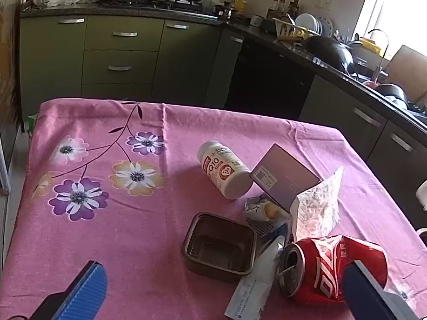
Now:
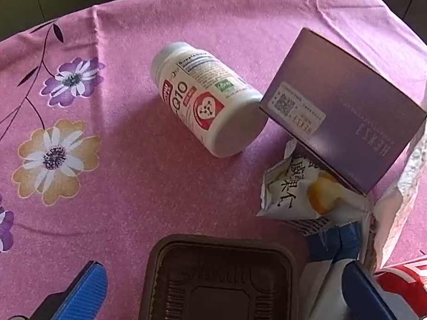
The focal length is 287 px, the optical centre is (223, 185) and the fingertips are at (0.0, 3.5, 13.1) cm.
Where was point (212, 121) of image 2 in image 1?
[227, 177]
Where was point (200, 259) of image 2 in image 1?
[213, 228]
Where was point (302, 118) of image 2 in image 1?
[267, 181]
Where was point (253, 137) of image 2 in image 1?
[244, 192]
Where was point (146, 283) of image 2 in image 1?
[189, 229]
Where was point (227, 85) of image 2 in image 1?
[237, 163]
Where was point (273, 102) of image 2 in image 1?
[256, 174]
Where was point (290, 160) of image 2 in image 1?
[259, 199]
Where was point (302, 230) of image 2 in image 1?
[261, 233]
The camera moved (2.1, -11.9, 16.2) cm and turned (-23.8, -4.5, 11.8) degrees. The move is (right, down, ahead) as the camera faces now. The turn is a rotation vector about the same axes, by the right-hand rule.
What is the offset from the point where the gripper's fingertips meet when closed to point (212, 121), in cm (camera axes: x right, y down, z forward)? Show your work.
Match in image 1: (227, 177)
Lens distortion: small
With the camera's turn undone = (227, 177) rotated by (23.8, 4.5, -11.8) degrees = (236, 46)
Shift in y = 46 − 121 = -75 px
Pixels from centre = 46 − 185 = -139 px
Depth = (focal length × move down − pixels from centre × move ahead) / shift = (287 × (-11.9) − (-139) × 16.2) / (-75) = (-3415.3 − (-2251.8)) / (-75) = -1163.5 / (-75) = 15.5 cm
Right of the camera = (x − centre x) × depth / focal length = (212 − 223) × 15.5 / 287 = -0.6 cm
Down from the camera = (y − centre y) × depth / focal length = (121 − 185) × 15.5 / 287 = -3.5 cm
From the fingertips = (right, down, depth) − fingertips = (-0.6, -3.5, 15.5) − (0.0, 3.5, 13.1) = (-0.6, -7.0, 2.4) cm
Between the fingers? no
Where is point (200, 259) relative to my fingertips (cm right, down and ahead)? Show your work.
Match in image 1: (213, 228)
Lens distortion: small
With the camera's turn undone = (213, 228) rotated by (23.8, 4.5, -11.8) degrees = (232, 106)
Shift in y = 106 − 259 = -153 px
Pixels from centre = 106 − 185 = -79 px
Depth = (focal length × move down − pixels from centre × move ahead) / shift = (287 × (-11.9) − (-79) × 16.2) / (-153) = (-3415.3 − (-1279.8)) / (-153) = -2135.5 / (-153) = 14.0 cm
Right of the camera = (x − centre x) × depth / focal length = (200 − 223) × 14.0 / 287 = -1.1 cm
Down from the camera = (y − centre y) × depth / focal length = (259 − 185) × 14.0 / 287 = 3.6 cm
From the fingertips = (right, down, depth) − fingertips = (-1.1, 3.6, 14.0) − (0.0, 3.5, 13.1) = (-1.1, 0.1, 0.9) cm
Between the fingers? maybe
